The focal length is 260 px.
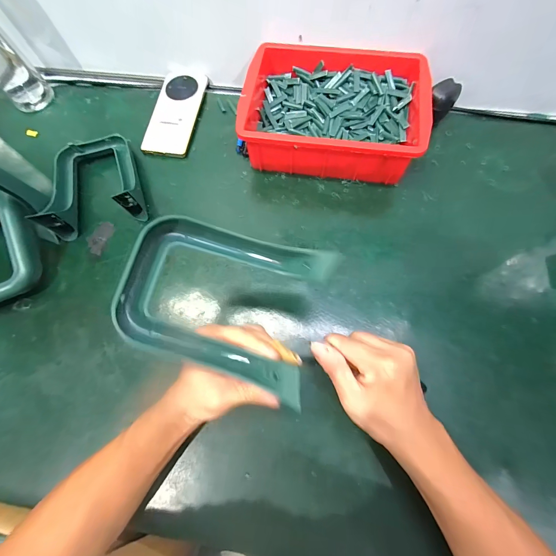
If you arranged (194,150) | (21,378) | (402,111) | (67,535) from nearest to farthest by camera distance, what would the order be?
(67,535)
(21,378)
(402,111)
(194,150)

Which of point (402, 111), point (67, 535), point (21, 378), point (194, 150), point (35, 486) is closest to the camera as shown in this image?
point (67, 535)

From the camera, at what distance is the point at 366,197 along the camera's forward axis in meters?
0.39

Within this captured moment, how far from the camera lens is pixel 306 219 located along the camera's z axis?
381 mm

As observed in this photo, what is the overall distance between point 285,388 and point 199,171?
35.0 centimetres

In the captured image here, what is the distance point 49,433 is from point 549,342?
597mm

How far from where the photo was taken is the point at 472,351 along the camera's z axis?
31.3cm

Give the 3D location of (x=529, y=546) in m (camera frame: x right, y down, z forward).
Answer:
(0.194, 0.206, 0.203)

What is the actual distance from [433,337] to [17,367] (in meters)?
0.52

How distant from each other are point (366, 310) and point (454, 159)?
0.915 feet

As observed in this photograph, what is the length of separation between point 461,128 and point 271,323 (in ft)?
1.42

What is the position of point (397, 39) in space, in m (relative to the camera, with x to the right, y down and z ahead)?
(0.257, -0.511, 0.567)

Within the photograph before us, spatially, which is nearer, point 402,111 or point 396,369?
point 396,369

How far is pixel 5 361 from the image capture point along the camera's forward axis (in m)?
0.34

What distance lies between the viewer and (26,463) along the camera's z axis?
30.2 cm

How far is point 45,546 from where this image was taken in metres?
0.21

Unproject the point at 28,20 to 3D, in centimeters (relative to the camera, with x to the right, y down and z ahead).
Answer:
(-40.3, -41.6, 42.8)

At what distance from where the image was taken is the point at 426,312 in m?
0.33

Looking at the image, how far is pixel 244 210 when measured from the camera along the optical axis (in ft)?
1.28

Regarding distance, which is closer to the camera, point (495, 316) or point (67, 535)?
point (67, 535)

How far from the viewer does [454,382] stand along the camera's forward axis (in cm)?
30.8

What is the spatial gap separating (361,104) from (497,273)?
305 millimetres
